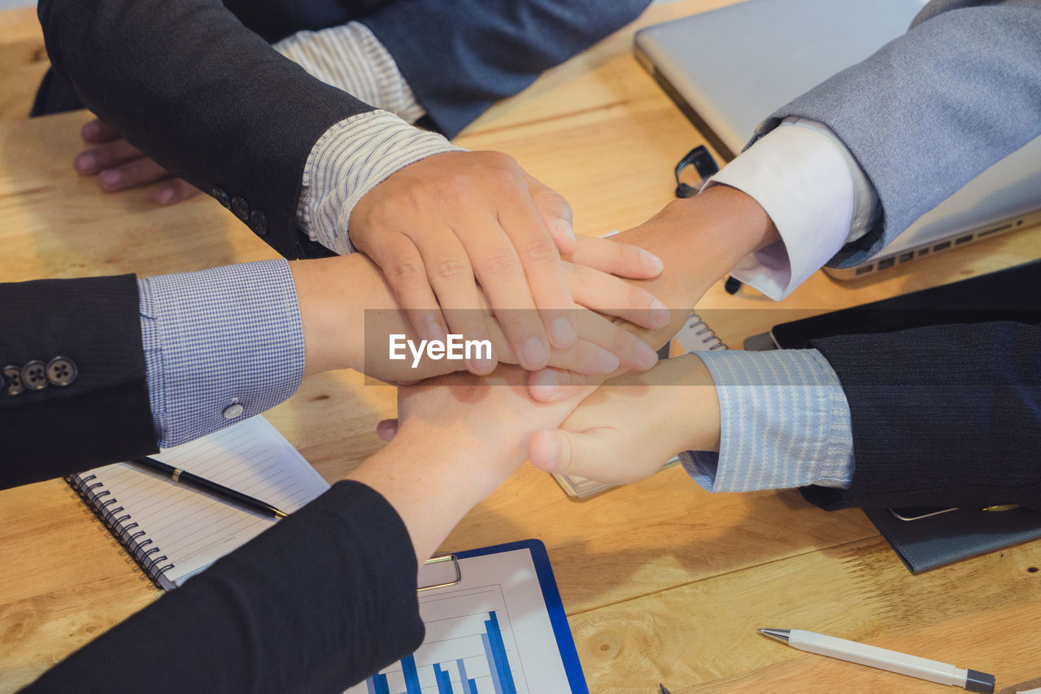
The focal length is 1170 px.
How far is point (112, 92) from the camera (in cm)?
85.7
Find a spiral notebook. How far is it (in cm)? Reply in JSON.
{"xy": [190, 512], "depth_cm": 72.8}
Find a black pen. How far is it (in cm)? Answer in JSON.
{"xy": [207, 486], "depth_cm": 73.3}
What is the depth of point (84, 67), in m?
0.871
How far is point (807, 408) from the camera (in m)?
0.721
